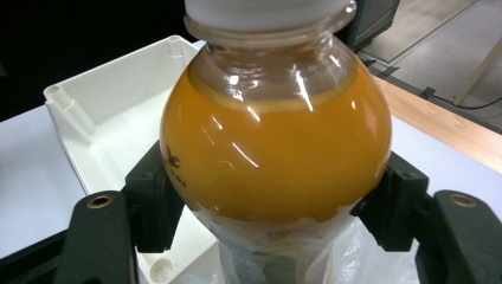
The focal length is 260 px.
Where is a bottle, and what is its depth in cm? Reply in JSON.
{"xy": [276, 126], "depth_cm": 5.8}
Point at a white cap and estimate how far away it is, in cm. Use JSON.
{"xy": [236, 14], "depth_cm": 5.3}
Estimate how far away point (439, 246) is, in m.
0.064
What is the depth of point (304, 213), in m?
0.061
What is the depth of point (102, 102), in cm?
36.1
